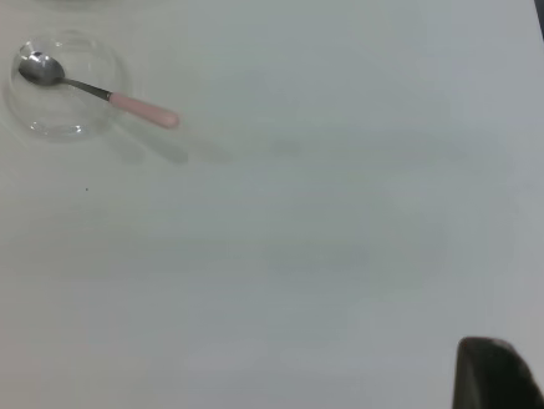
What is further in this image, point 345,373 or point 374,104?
point 374,104

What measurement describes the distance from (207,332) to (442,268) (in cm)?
15.7

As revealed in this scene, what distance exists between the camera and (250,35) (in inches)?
22.57

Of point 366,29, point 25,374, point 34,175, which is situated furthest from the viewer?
point 366,29

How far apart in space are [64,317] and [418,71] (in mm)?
307

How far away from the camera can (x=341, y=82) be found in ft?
1.83

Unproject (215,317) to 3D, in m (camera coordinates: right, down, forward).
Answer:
(-0.035, 0.070, 0.473)

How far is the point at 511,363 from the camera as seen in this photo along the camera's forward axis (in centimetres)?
11.4

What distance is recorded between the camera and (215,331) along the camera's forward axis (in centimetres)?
46.9

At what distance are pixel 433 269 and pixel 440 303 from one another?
23 millimetres

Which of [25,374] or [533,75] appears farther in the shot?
[533,75]

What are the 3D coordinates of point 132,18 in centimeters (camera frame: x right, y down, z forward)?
(-10.7, -14.3, 57.5)

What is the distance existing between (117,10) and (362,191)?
236mm

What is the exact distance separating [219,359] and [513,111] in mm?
278

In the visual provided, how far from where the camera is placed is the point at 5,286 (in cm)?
47.6

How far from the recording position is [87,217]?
50.0 cm

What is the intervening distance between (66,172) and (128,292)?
9.8 centimetres

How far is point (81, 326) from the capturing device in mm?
467

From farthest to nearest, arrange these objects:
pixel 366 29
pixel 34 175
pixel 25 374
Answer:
pixel 366 29 > pixel 34 175 > pixel 25 374

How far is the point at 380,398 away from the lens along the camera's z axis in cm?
45.6

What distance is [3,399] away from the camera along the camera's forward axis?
445 mm

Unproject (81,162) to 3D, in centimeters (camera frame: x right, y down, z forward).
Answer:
(-13.0, -2.9, 51.7)

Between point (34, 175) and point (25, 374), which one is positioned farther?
point (34, 175)
